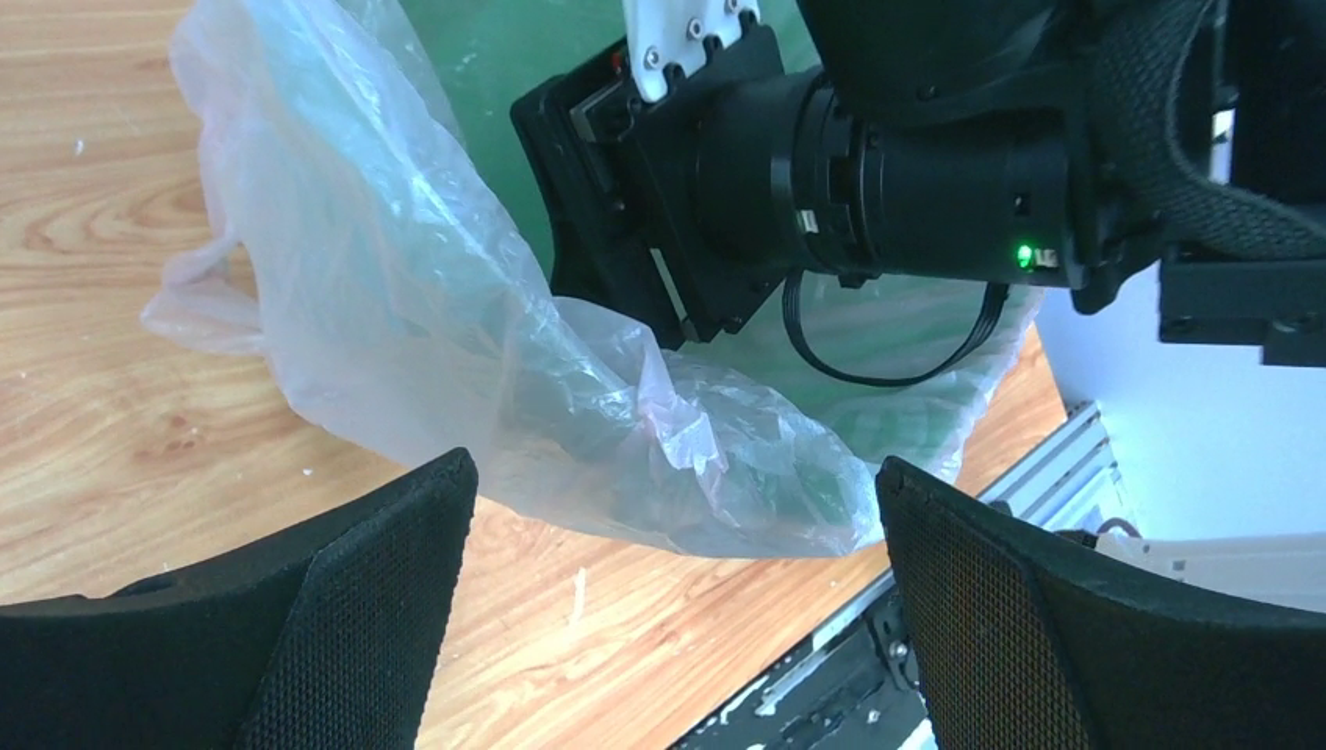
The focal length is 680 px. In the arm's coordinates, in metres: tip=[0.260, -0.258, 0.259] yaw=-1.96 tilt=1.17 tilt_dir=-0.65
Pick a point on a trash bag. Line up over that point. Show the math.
Trash bag: pixel (698, 452)
Spot straight below the gripper: (671, 465)
Error right in the picture ≈ -0.005 m (as if seen from straight overhead; perspective puts the point's pixel right of the landing spot)
Error up in the picture ≈ 0.001 m
Picture right, in the arm's axes = (cos(yaw), sin(yaw)) = (cos(-1.96), sin(-1.96)) = (-0.379, -0.925)
Picture up, in the arm's axes = (-sin(yaw), cos(yaw)) = (0.925, -0.379)
Move = error right · picture right + error up · picture up = -0.005 · (-0.379, -0.925) + 0.001 · (0.925, -0.379) = (0.003, 0.004) m
New position = tip + move = (0.260, -0.258) + (0.003, 0.004) = (0.263, -0.254) m
Length of the move = √(0.003² + 0.004²) = 0.005 m
Lined up to begin with (within 0.02 m)? 0.005 < 0.02, so yes
